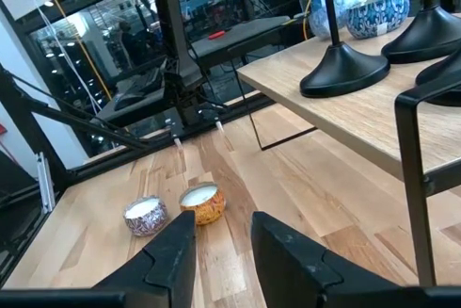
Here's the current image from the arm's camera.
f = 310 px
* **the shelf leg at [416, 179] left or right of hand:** Right
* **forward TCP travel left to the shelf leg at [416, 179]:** 2 cm
